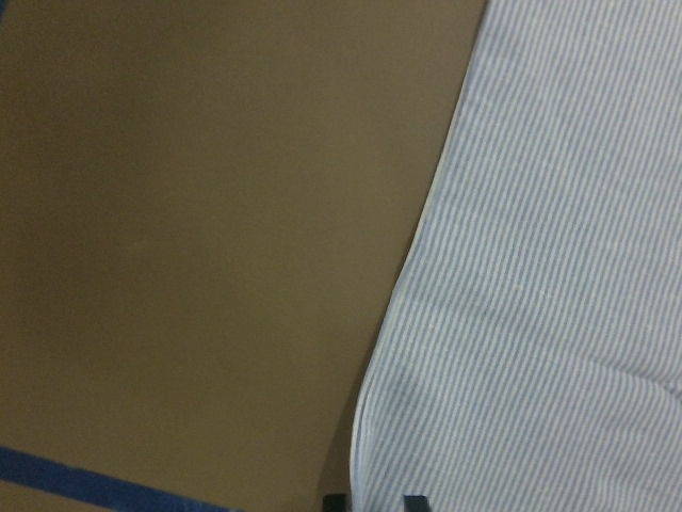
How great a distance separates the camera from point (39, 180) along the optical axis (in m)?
0.16

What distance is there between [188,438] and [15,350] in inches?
2.41

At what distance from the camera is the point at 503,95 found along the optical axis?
0.17m

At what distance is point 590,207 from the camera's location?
17.2 cm

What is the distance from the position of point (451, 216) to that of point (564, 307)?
50 millimetres

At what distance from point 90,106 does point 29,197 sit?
0.04 metres

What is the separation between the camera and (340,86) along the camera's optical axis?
0.17m

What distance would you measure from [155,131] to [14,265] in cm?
6.1

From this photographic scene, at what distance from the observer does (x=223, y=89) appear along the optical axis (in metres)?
0.16

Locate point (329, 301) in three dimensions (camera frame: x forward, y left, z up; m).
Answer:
(0.165, 0.004, -0.014)

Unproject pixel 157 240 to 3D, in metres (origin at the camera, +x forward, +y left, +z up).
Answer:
(0.160, 0.060, 0.006)

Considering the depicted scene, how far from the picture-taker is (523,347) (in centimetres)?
16.9

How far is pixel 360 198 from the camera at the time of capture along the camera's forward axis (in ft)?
0.55

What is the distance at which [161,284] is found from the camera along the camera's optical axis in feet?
0.53

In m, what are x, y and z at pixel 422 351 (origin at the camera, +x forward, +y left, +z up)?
(0.166, -0.027, -0.031)

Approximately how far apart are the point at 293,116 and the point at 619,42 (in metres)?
0.12

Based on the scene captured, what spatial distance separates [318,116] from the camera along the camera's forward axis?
16.5cm

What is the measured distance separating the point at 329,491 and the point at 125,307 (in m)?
0.09
